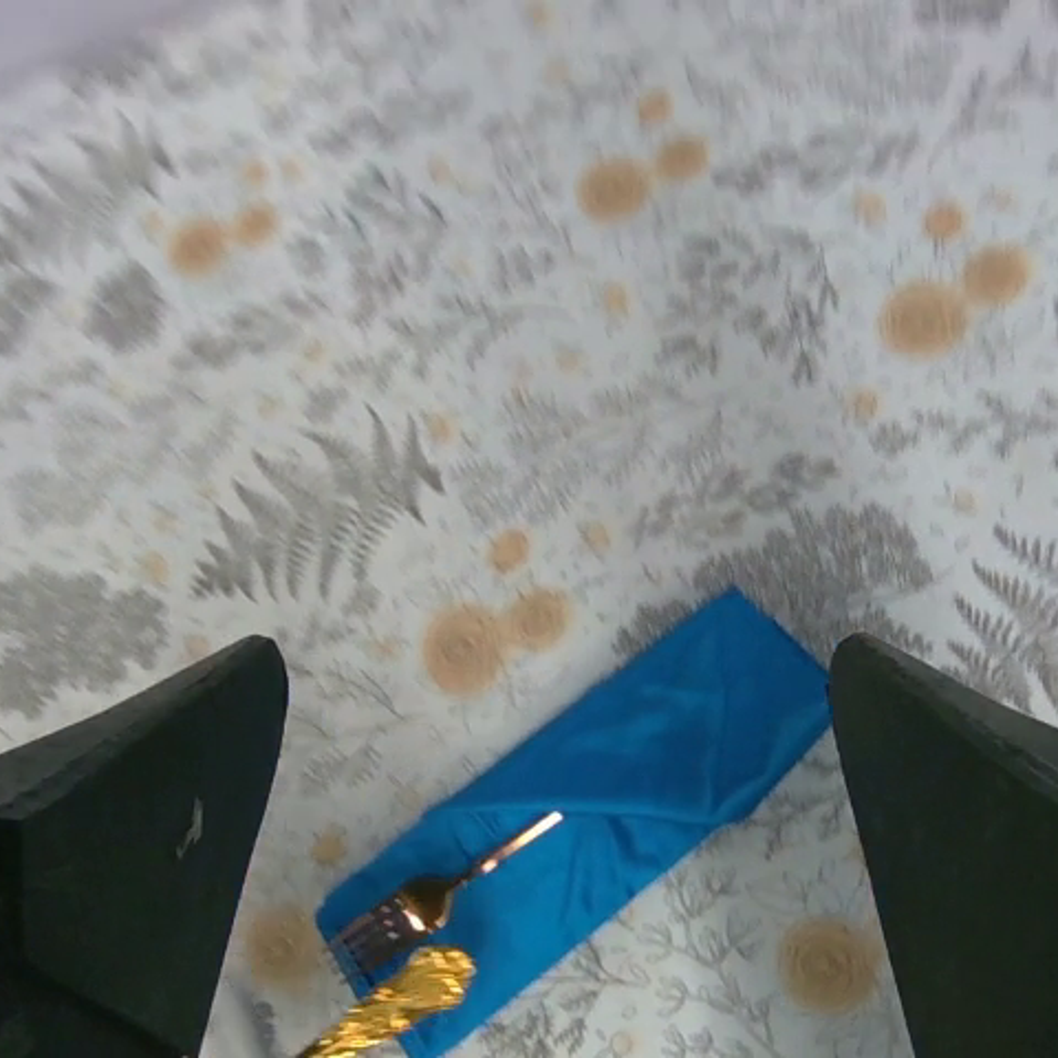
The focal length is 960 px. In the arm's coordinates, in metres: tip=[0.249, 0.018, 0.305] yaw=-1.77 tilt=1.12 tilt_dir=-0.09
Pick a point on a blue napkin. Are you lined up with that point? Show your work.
Blue napkin: at (657, 761)
Where the gripper would land if lowered vertically: (716, 728)
Gap right in the picture ≈ -0.026 m
Gap up in the picture ≈ -0.014 m
Picture right, in the arm's axes = (cos(yaw), sin(yaw)) = (cos(-1.77), sin(-1.77)) = (-0.198, -0.980)
Picture up, in the arm's axes = (-sin(yaw), cos(yaw)) = (0.980, -0.198)
Move = gap right · picture right + gap up · picture up = -0.026 · (-0.198, -0.980) + (-0.014) · (0.980, -0.198) = (-0.009, 0.028) m
Goal = tip + move = (0.249, 0.018) + (-0.009, 0.028) = (0.240, 0.046) m
Length of the move = √((-0.009)² + 0.028²) = 0.029 m
Lined up (within 0.02 m)? 0.029 ≥ 0.02, so no
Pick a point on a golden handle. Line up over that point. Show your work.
Golden handle: at (424, 990)
Where the gripper would land if lowered vertically: (716, 728)
Gap right in the picture ≈ -0.119 m
Gap up in the picture ≈ -0.106 m
Picture right, in the arm's axes = (cos(yaw), sin(yaw)) = (cos(-1.77), sin(-1.77)) = (-0.198, -0.980)
Picture up, in the arm's axes = (-sin(yaw), cos(yaw)) = (0.980, -0.198)
Move = gap right · picture right + gap up · picture up = -0.119 · (-0.198, -0.980) + (-0.106) · (0.980, -0.198) = (-0.080, 0.138) m
Goal = tip + move = (0.249, 0.018) + (-0.080, 0.138) = (0.169, 0.156) m
Length of the move = √((-0.080)² + 0.138²) = 0.160 m
Already lined up (within 0.02 m)? 0.160 ≥ 0.02, so no
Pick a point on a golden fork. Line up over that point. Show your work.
Golden fork: at (391, 926)
Where the gripper would land if lowered vertically: (716, 728)
Gap right in the picture ≈ -0.151 m
Gap up in the picture ≈ -0.088 m
Picture right, in the arm's axes = (cos(yaw), sin(yaw)) = (cos(-1.77), sin(-1.77)) = (-0.198, -0.980)
Picture up, in the arm's axes = (-sin(yaw), cos(yaw)) = (0.980, -0.198)
Move = gap right · picture right + gap up · picture up = -0.151 · (-0.198, -0.980) + (-0.088) · (0.980, -0.198) = (-0.056, 0.165) m
Goal = tip + move = (0.249, 0.018) + (-0.056, 0.165) = (0.193, 0.183) m
Length of the move = √((-0.056)² + 0.165²) = 0.174 m
Already lined up (within 0.02 m)? 0.174 ≥ 0.02, so no
